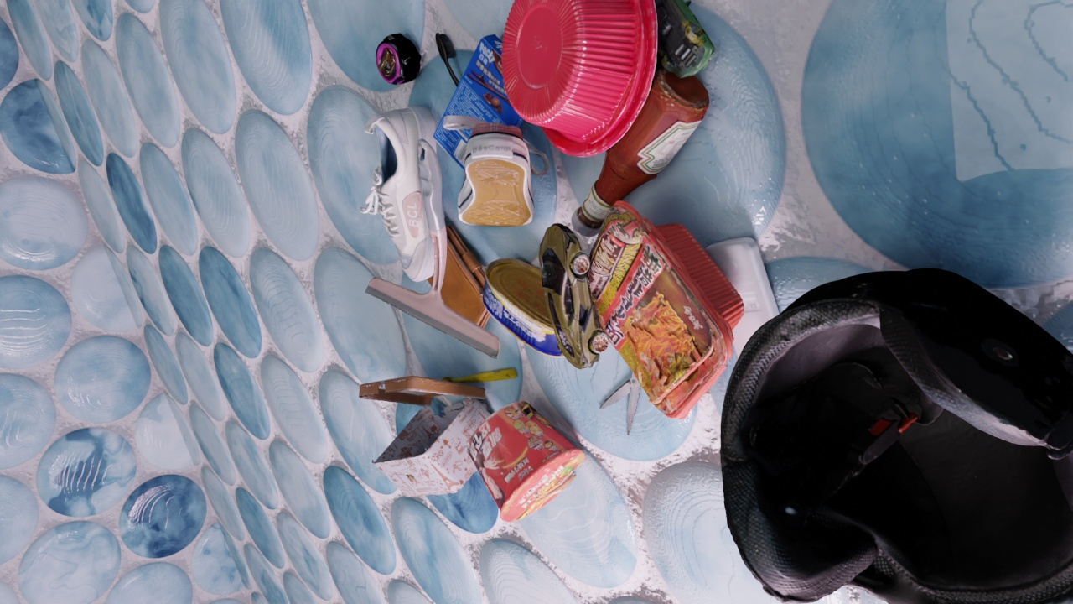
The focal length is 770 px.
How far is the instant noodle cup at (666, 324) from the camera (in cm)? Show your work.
Edge pixels: (606, 215), (717, 379)
Real size: about 19.4 cm
Apparent size = sqrt((717 - 606)^2 + (379 - 215)^2) = 198 px
Depth = focal length * real size / apparent size = 770 * 19.4 / 198 = 75.4 cm
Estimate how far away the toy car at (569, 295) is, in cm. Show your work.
Edge pixels: (555, 223), (588, 368)
Real size: about 15.6 cm
Apparent size = sqrt((588 - 555)^2 + (368 - 223)^2) = 149 px
Depth = focal length * real size / apparent size = 770 * 15.6 / 149 = 80.6 cm
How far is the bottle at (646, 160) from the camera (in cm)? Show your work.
Edge pixels: (692, 75), (588, 237)
Real size: about 18.8 cm
Apparent size = sqrt((692 - 588)^2 + (237 - 75)^2) = 193 px
Depth = focal length * real size / apparent size = 770 * 18.8 / 193 = 75.0 cm
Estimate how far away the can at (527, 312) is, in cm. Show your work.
Edge pixels: (510, 258), (533, 349)
Real size: about 11.5 cm
Apparent size = sqrt((533 - 510)^2 + (349 - 258)^2) = 94 px
Depth = focal length * real size / apparent size = 770 * 11.5 / 94 = 94.2 cm
